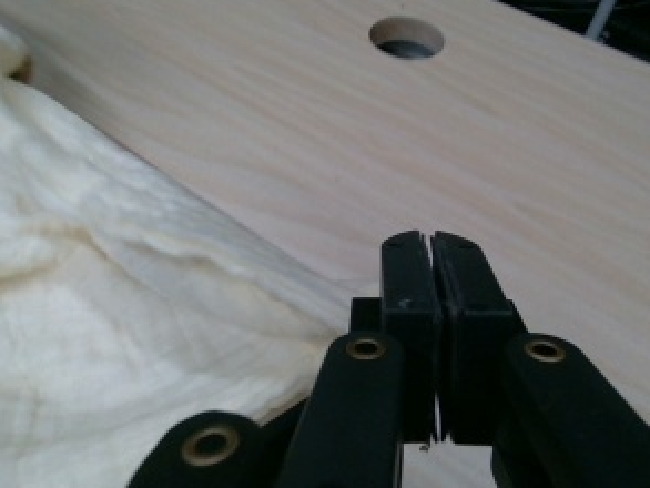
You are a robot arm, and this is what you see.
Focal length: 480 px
### Point (x=171, y=202) — depth? (Unit: mm)
It's 219 millimetres away.

### closest to cam between the cloth located at (x=76, y=336) and point (x=551, y=196)?
The nearer one is the cloth located at (x=76, y=336).

### From the camera, how far is point (x=537, y=65)? (Unit: mm)
Looks like 293 millimetres.

### Give me the depth of point (x=163, y=5). (Unit: mm)
That's 325 millimetres.

### Of the two, point (x=393, y=469) and point (x=7, y=147), which one is farther back?
The farther one is point (x=7, y=147).

### Depth reading at point (x=198, y=278)? (Unit: mm)
It's 194 millimetres away.

### Estimate how far point (x=551, y=196) lies from the cloth located at (x=76, y=336) in the physical scene. (Unit: mm)
Close to 218 millimetres.

